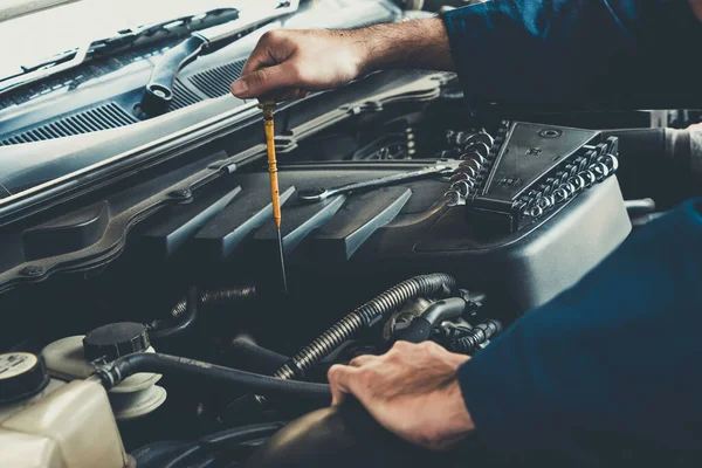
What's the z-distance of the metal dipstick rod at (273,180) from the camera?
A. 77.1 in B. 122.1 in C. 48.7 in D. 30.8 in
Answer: C. 48.7 in
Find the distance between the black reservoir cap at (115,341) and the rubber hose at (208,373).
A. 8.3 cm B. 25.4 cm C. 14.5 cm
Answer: A. 8.3 cm
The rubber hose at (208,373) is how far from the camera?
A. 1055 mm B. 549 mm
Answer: A. 1055 mm
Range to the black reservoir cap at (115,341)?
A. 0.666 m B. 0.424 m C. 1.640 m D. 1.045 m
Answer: D. 1.045 m
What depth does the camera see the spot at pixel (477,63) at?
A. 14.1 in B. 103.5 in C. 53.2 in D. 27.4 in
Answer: C. 53.2 in
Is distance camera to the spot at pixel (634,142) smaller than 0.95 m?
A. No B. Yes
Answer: A. No
